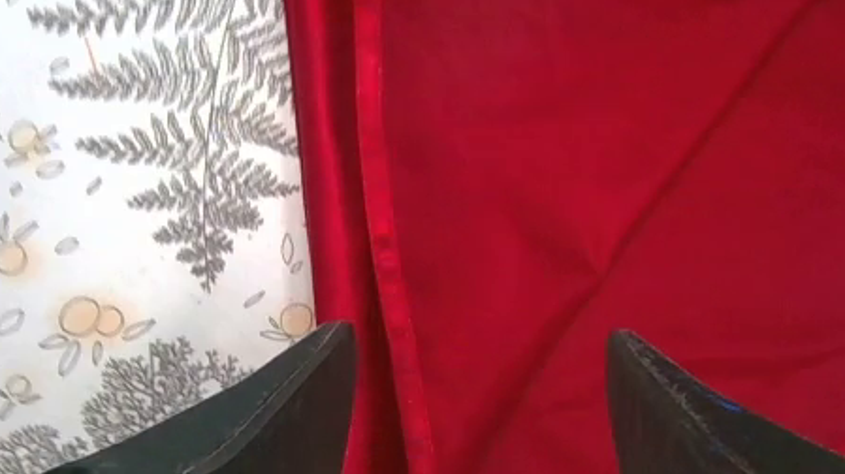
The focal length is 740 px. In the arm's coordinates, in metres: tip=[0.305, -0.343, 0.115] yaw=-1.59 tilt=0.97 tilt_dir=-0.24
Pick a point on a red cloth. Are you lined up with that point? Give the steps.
Red cloth: at (567, 140)
Spot straight below the gripper: (397, 326)
Offset right in the picture ≈ 0.057 m
Offset up in the picture ≈ 0.062 m
Picture right, in the arm's axes = (cos(yaw), sin(yaw)) = (cos(-1.59), sin(-1.59)) = (-0.019, -1.000)
Picture up, in the arm's axes = (-sin(yaw), cos(yaw)) = (1.000, -0.019)
Move = offset right * picture right + offset up * picture up = 0.057 * (-0.019, -1.000) + 0.062 * (1.000, -0.019) = (0.061, -0.058) m
New position = tip + move = (0.305, -0.343) + (0.061, -0.058) = (0.366, -0.401) m
Distance to move = sqrt(0.061^2 + (-0.058)^2) = 0.084 m
Lined up (within 0.02 m)? 0.084 >= 0.02, so no
